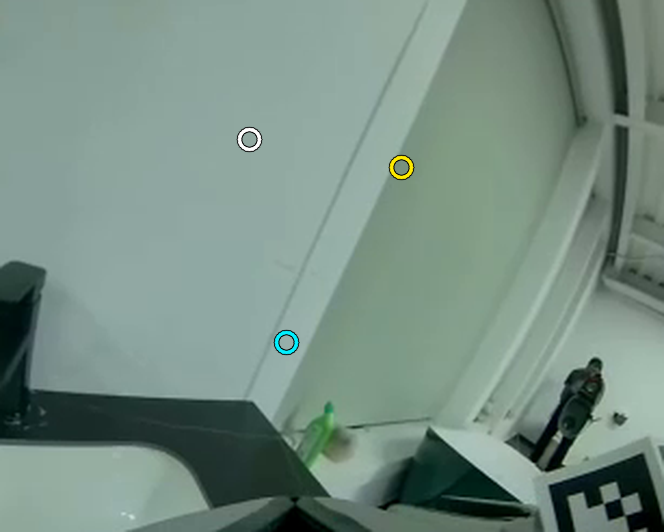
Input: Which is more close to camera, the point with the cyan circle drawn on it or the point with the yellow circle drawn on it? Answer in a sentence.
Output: From the camera's viewpoint, the closer of the point with the cyan circle drawn on it and the point with the yellow circle drawn on it is the point with the cyan circle drawn on it.
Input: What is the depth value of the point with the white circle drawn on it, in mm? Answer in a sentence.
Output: The point with the white circle drawn on it has a depth from the camera of 416 mm.
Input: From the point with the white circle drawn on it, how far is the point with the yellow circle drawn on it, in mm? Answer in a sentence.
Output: Straight-line distance, the point with the white circle drawn on it to the point with the yellow circle drawn on it: 552 mm.
